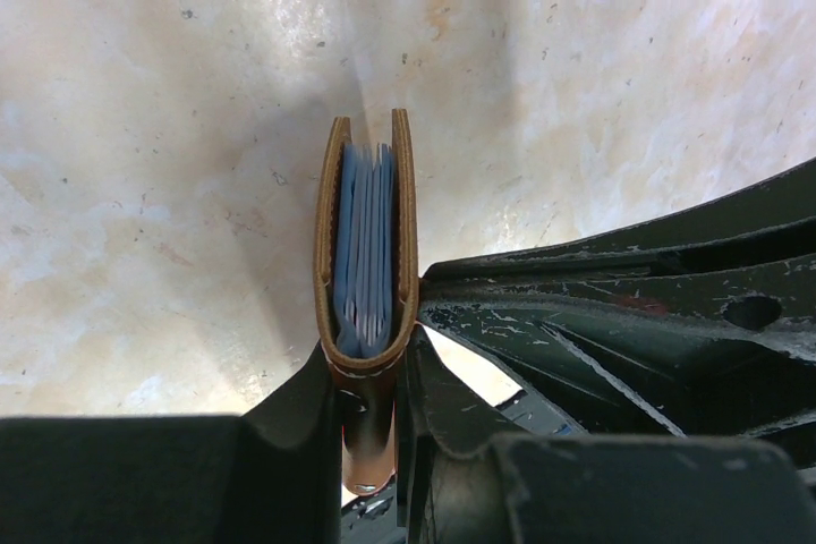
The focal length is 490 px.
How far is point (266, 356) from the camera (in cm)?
18.0
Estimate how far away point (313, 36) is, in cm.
13.6
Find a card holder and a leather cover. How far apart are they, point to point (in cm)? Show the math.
Card holder: at (364, 255), depth ≈ 10.2 cm
Leather cover: at (364, 376), depth ≈ 9.6 cm
Offset in the image plane ≈ 2.4 cm
Depth offset = 10.2 − 9.6 = 0.6 cm
Distance = √(offset in the image plane² + depth offset²) = √(2.4² + 0.6²) = 2.5 cm
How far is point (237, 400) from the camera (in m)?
0.18
